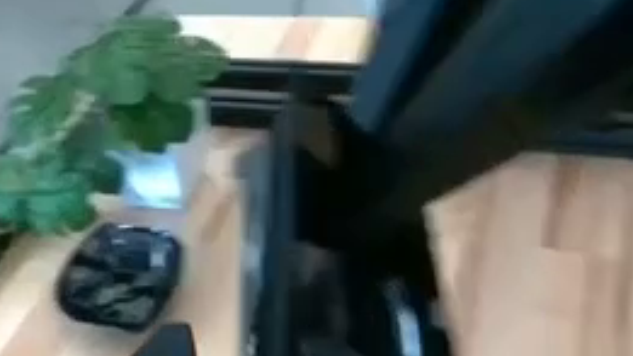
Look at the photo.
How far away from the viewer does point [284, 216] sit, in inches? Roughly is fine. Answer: 5
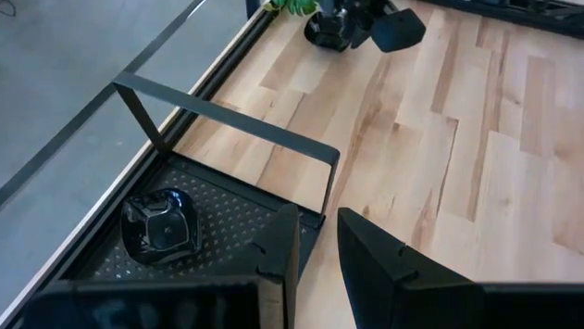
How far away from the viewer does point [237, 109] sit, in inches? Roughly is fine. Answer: 18
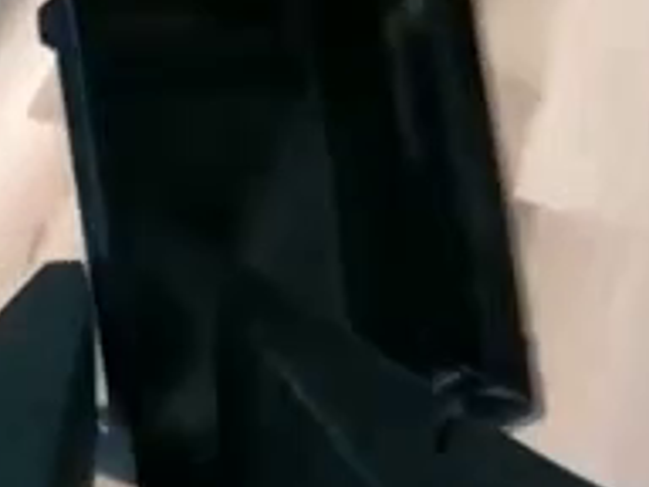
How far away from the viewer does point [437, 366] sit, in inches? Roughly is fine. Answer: 5
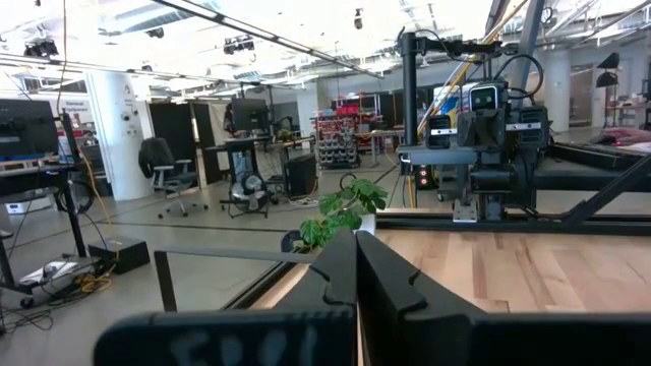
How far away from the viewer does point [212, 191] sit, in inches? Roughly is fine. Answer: 168
